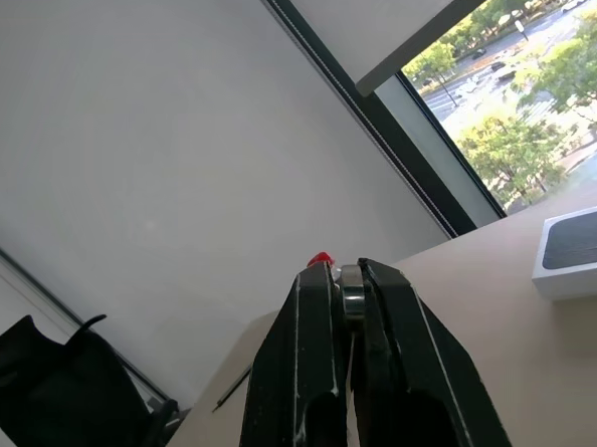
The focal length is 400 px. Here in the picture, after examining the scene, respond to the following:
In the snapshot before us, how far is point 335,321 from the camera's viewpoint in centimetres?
7.3

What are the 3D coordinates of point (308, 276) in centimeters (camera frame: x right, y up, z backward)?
(0.2, -1.2, -8.6)

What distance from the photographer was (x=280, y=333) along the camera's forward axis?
0.071 metres

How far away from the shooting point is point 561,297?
13.65 inches

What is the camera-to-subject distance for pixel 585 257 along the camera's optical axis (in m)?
0.331

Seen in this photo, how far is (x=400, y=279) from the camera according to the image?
8.2cm

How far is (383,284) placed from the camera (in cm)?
8.0

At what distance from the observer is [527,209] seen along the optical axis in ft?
1.592

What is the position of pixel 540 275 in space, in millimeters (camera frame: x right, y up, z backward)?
(218, -47, -351)

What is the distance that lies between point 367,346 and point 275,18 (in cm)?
92.4

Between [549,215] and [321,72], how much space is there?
22.79 inches

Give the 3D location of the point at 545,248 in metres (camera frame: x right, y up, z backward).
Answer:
(0.236, -0.024, -0.371)

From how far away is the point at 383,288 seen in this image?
0.078 metres

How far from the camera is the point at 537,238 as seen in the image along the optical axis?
0.430 metres
